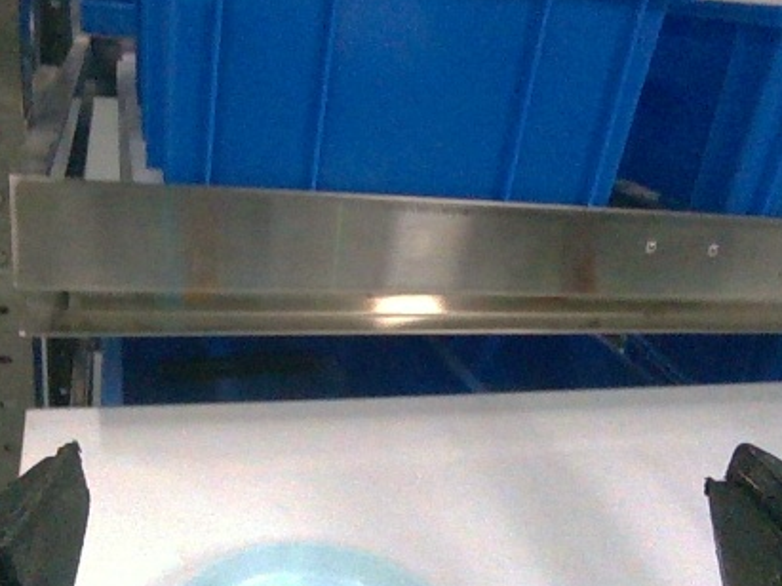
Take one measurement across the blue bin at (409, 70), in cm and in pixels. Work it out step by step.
Physical size ≈ 32.8 cm
Edges: (139, 31), (634, 103)
Size in pixels = √((634 − 139)² + (103 − 31)²) = 500 px
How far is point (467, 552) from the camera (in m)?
0.488
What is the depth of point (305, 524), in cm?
48.8
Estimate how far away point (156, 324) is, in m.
0.500
